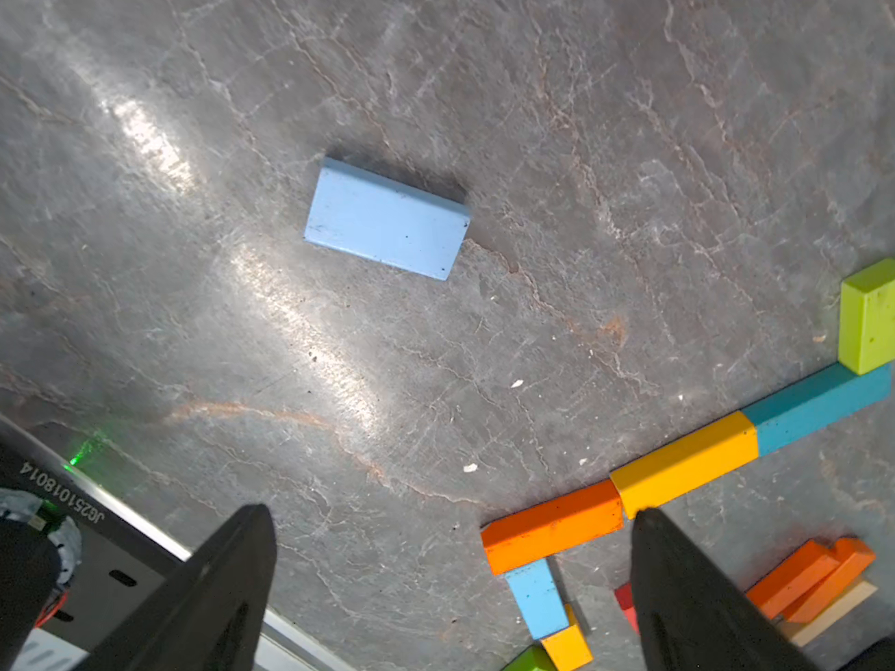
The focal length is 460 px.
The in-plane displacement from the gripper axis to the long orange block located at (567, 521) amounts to 73 millimeters to the right and 165 millimeters down.
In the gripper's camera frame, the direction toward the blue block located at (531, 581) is down.
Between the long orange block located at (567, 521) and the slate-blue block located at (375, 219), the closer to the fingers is the slate-blue block.
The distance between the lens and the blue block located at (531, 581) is 300 millimeters.
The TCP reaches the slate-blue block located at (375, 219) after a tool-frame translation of 27 millimeters to the left, 27 millimeters up and 103 millimeters forward.
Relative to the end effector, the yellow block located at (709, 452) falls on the right.
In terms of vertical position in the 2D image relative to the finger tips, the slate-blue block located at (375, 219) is further up.
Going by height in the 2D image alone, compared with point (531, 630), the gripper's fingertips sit higher.
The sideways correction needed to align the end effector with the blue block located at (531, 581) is 54 millimeters to the right.
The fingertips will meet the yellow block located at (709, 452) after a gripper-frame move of 157 millimeters to the right, 127 millimeters down and 139 millimeters forward.
